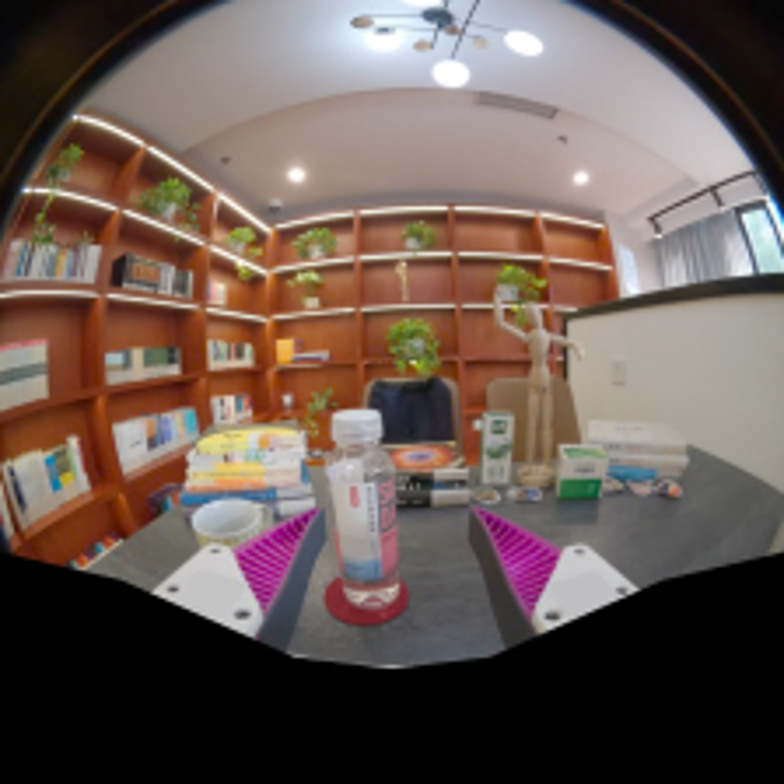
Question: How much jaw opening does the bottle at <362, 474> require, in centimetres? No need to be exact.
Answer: Best guess: 4 cm.

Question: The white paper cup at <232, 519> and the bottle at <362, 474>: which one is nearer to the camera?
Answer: It's the bottle.

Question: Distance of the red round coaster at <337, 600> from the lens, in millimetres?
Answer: 246 mm or so.

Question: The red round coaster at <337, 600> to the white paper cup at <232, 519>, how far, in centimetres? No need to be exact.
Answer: Just about 14 cm.

